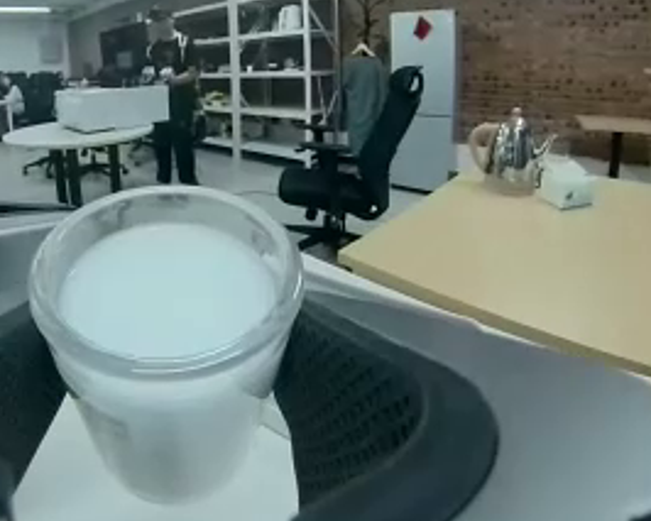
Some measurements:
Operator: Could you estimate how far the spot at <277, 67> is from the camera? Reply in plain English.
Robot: I'd say 3.61 meters.
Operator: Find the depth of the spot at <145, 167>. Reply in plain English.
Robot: About 3.52 meters from the camera.
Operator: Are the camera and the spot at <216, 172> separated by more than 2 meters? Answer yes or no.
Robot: Yes.
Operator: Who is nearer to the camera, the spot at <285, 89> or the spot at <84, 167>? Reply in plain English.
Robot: The spot at <84, 167> is closer.
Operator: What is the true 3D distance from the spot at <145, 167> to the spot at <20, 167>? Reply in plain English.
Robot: roughly 1.57 meters
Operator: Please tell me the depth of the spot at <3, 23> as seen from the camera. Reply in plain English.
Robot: Depth: 3.39 meters.
